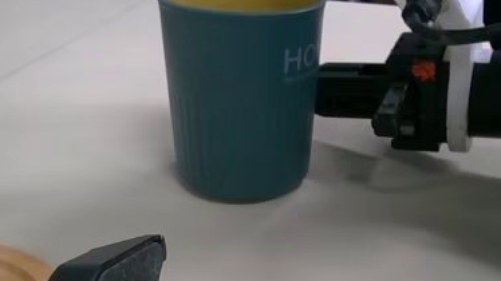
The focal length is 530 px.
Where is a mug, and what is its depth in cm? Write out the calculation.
Pixel: (243, 80)
Edge pixels: (169, 90), (316, 90)
Size in pixels = 316 − 169 = 147 px
Actual size ≈ 7.3 cm
Depth = focal length × actual size / size in pixels = 530 × 7.3 / 147 = 26.3 cm
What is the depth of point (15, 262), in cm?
21.7
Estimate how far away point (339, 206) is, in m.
0.282
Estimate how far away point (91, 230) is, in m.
0.255
